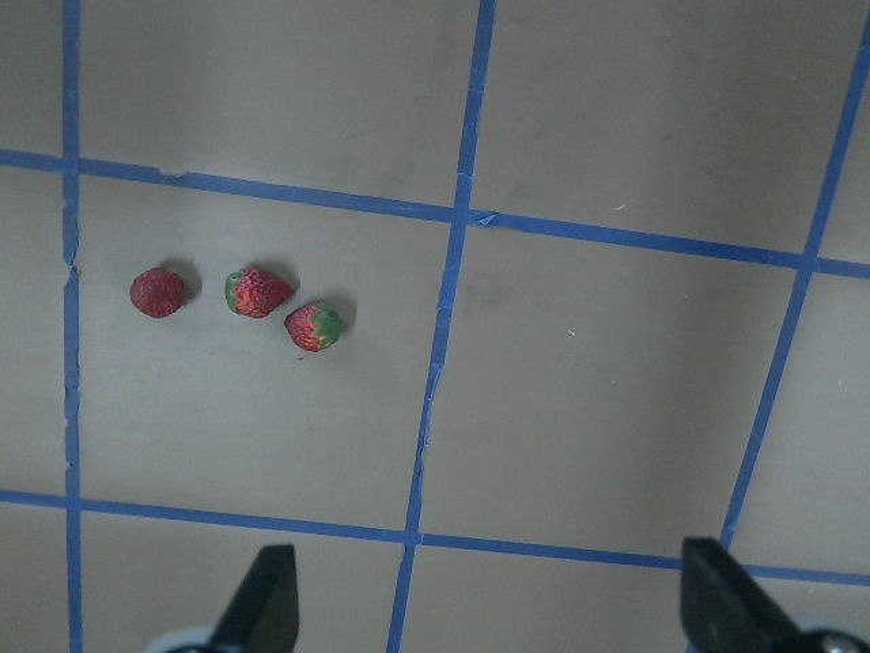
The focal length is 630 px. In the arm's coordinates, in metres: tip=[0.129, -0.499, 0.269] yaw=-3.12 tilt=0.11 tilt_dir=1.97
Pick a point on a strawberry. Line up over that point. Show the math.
Strawberry: at (254, 291)
Spot straight below the gripper: (442, 333)
Gap right in the image ≈ -0.115 m
Gap up in the image ≈ 0.036 m
Image right, in the arm's axes = (cos(yaw), sin(yaw)) = (cos(-3.12), sin(-3.12)) = (-1.000, -0.022)
Image up, in the arm's axes = (-sin(yaw), cos(yaw)) = (0.022, -1.000)
Move = gap right * image right + gap up * image up = -0.115 * (-1.000, -0.022) + 0.036 * (0.022, -1.000) = (0.116, -0.033) m
Target = tip + move = (0.129, -0.499) + (0.116, -0.033) = (0.245, -0.532) m
Length of the move = sqrt(0.116^2 + (-0.033)^2) = 0.121 m
Lined up before the move (within 0.02 m)? 0.121 >= 0.02, so no
